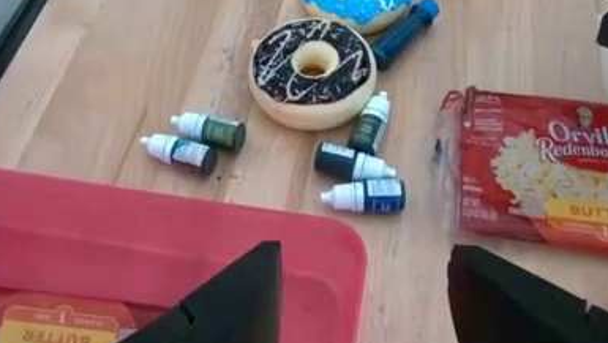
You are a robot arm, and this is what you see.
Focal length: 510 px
sensor-to-point at <523, 335> distance: 7.4 centimetres
depth reading for the point at <495, 294>: 8.2 centimetres
nearer the camera, the point at <204, 241> or the point at <100, 22>: the point at <204, 241>
camera depth of the point at <469, 193>: 29.0 centimetres
viewer distance to the point at <349, 73>: 32.0 centimetres
the point at <100, 22> distance from the point at <469, 193>: 29.5 centimetres
the point at <523, 335> distance from the point at <495, 294>: 0.9 centimetres
